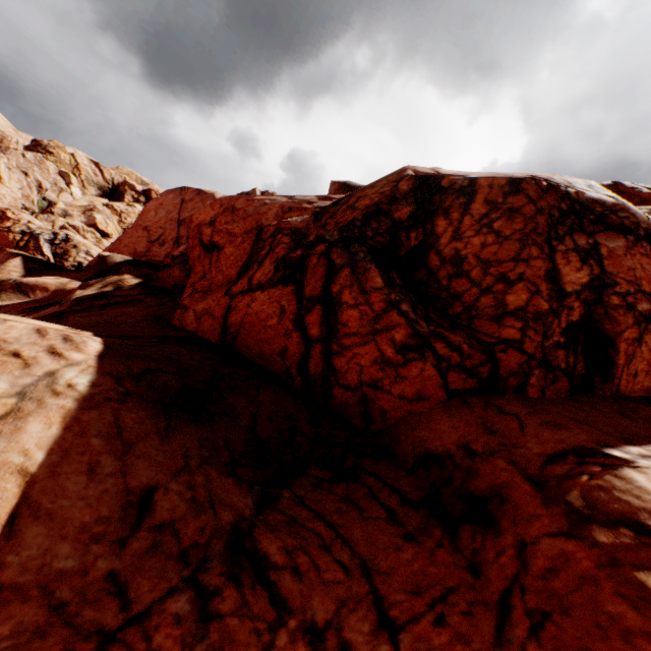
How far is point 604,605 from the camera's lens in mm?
3938

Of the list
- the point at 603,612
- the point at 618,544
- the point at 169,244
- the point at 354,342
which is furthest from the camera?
the point at 169,244

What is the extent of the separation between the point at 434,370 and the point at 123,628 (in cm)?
699

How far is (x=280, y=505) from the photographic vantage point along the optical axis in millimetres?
5469

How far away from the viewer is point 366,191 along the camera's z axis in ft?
35.2

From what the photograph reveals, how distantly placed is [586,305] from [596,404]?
2.31 metres

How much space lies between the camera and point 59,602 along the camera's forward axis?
3674 millimetres

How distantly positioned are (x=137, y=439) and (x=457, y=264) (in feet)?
27.1

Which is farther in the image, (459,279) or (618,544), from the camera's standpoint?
(459,279)

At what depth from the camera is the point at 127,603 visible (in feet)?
13.4

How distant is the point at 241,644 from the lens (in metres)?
4.32

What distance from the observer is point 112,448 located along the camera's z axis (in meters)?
4.92

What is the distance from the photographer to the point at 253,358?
10.5 m

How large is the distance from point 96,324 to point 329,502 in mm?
9689

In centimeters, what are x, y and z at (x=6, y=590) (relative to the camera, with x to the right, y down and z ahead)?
(-347, 289, 355)

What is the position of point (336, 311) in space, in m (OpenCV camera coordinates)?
(0.29, -0.37, 8.88)

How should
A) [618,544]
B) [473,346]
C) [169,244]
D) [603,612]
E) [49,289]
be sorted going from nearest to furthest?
[603,612]
[618,544]
[473,346]
[49,289]
[169,244]

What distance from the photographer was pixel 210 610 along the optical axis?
4.36 meters

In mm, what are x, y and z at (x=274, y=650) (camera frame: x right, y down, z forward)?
(-692, 4380, 4387)

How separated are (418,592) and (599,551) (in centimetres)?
258

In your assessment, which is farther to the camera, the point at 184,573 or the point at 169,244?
the point at 169,244

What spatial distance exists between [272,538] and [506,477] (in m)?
4.22

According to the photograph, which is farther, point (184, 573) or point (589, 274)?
point (589, 274)
